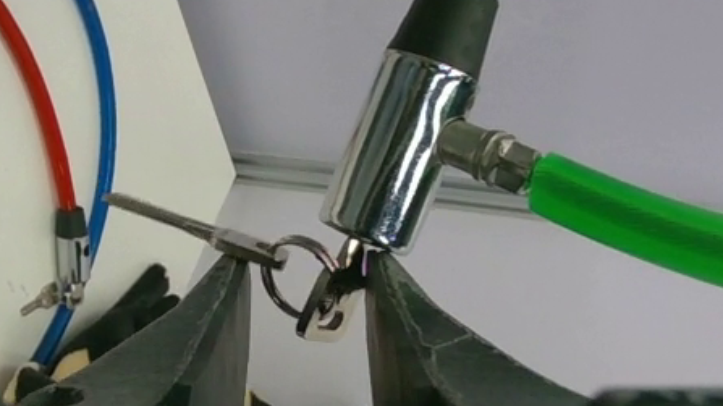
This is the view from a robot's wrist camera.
**How far would my fingertips travel in a straight line to get to the chrome cylinder located at (387, 175)?
1: 3 cm
2: 4 cm**
1

